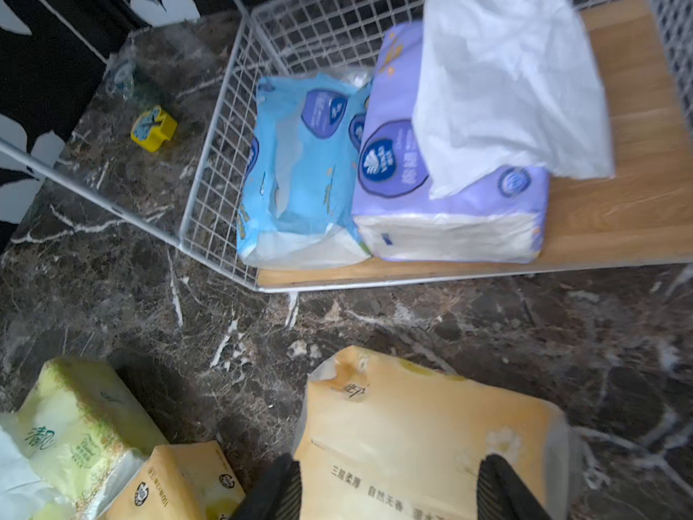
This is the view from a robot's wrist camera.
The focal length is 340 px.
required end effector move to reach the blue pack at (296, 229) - left: 0.054 m, up: 0.019 m and forward: 0.131 m
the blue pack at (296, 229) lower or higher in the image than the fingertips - higher
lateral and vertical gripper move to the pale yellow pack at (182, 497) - left: 0.113 m and down: 0.099 m
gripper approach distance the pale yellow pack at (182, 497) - 0.053 m
